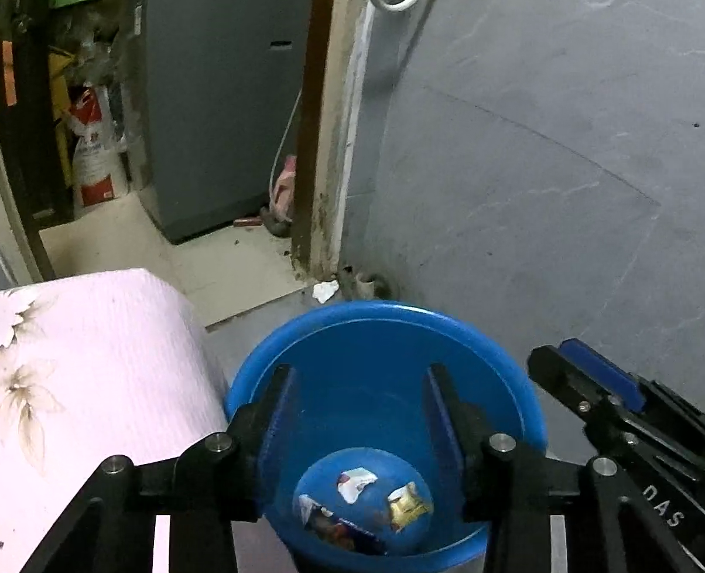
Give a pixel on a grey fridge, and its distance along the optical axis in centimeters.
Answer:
[221, 93], 84.9 centimeters

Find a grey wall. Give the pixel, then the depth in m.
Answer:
[589,152], 0.451 m

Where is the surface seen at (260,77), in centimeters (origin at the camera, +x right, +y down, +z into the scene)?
(-26.8, -60.5, 89.3)

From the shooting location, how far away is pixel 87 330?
7.17 inches

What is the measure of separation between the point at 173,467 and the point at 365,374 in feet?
1.192

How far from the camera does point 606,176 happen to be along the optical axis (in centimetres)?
44.3

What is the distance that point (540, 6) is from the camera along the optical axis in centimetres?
39.7

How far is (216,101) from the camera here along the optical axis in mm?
856

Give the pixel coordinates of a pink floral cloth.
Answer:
[33, 386]

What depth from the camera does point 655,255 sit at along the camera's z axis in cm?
41.1

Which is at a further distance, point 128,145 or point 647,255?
point 128,145

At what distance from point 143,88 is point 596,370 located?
1051mm

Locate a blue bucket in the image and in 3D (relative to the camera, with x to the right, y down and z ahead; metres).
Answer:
(384,307), at (0.034, 0.022, 0.380)

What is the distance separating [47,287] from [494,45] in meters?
0.718

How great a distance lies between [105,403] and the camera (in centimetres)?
15.1

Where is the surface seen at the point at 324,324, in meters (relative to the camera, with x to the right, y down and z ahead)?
(-0.029, 0.039, 0.364)

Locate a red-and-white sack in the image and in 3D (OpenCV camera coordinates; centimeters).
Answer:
(98, 163), at (-102.7, -48.9, 111.8)

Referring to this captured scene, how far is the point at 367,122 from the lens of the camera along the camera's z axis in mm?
760

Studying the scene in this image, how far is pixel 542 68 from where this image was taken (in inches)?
17.92

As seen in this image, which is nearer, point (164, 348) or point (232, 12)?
point (164, 348)

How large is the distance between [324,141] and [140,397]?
732mm

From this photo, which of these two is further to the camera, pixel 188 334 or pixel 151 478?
pixel 188 334
